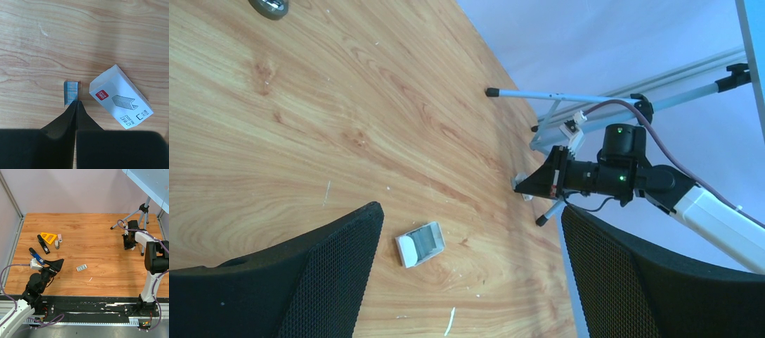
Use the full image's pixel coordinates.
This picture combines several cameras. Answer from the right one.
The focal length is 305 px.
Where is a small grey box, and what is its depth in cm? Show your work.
Pixel: (420, 244)
Edge pixels: (414, 229), (427, 259)
Apparent span = sqrt((427 - 414)**2 + (259 - 229)**2) = 33 px
Real span ~ 3.3 cm
Depth = focal length * real span / apparent span = 305 * 3.3 / 33 = 30.5 cm
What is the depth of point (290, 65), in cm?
24.3
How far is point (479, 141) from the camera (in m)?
0.538
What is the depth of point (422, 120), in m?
0.394
